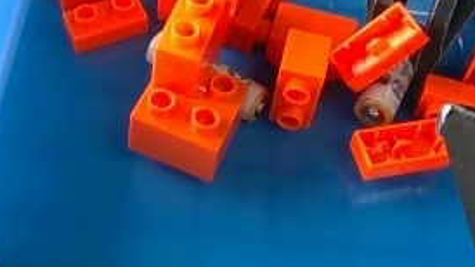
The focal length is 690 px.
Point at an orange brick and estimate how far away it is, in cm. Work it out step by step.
Pixel: (305, 58)
Edge pixels: (289, 129), (312, 33)
Apparent size = sqrt((312 - 289)^2 + (129 - 33)^2) = 99 px
True size: about 3.4 cm
Distance from the camera = focal length * true size / apparent size = 690 * 3.4 / 99 = 23.7 cm
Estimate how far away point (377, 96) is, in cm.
23.1
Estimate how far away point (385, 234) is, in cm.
21.4
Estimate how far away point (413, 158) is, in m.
0.217
